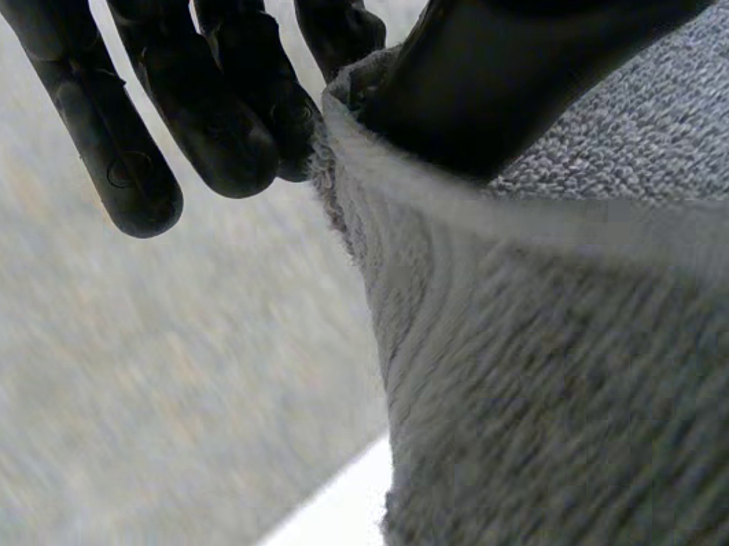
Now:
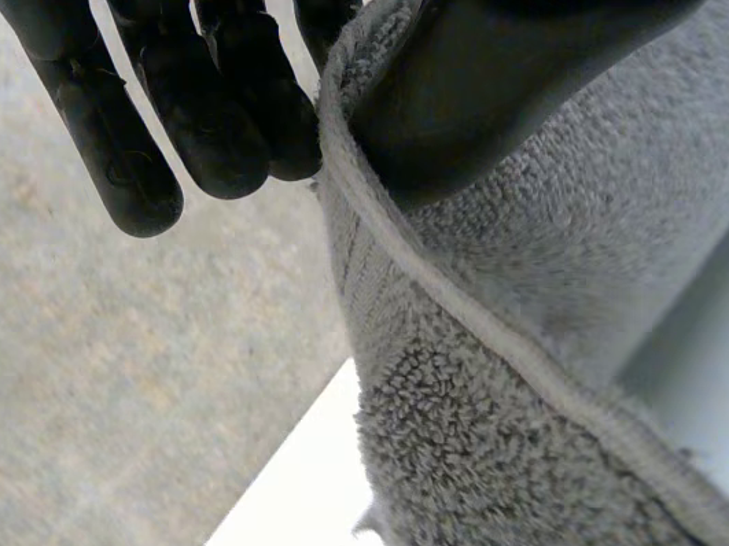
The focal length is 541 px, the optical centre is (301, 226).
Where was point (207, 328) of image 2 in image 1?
[244, 369]
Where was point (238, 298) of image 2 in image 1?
[282, 343]
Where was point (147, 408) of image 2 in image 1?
[166, 440]
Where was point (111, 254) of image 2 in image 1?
[163, 272]
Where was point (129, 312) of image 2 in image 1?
[169, 335]
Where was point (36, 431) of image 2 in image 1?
[50, 440]
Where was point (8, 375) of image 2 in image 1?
[35, 376]
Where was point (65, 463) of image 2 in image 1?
[71, 479]
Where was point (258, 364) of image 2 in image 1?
[289, 417]
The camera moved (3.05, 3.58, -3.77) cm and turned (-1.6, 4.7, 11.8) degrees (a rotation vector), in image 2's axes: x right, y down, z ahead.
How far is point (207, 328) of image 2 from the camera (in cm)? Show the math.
Match in image 1: (244, 369)
Lens distortion: small
With the camera's turn undone = (244, 369) rotated by (1.6, -4.7, -11.8) degrees = (229, 368)
Disparity in y = 368 - 328 = 40 px
Pixels from centre = 368 - 226 = 142 px
Depth = (focal length · move down - pixels from centre · move ahead) / disparity = (541 · 3.58 - 142 · (-3.77)) / 40 = (1936.78 - (-535.34)) / 40 = 2472.12 / 40 = 61.8 cm
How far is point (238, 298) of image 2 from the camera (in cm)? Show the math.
Match in image 1: (282, 343)
Lens distortion: small
With the camera's turn undone = (282, 343) rotated by (1.6, -4.7, -11.8) degrees = (261, 334)
Disparity in y = 334 - 298 = 36 px
Pixels from centre = 334 - 226 = 108 px
Depth = (focal length · move down - pixels from centre · move ahead) / disparity = (541 · 3.58 - 108 · (-3.77)) / 36 = (1936.78 - (-407.16)) / 36 = 2343.94 / 36 = 65.1 cm
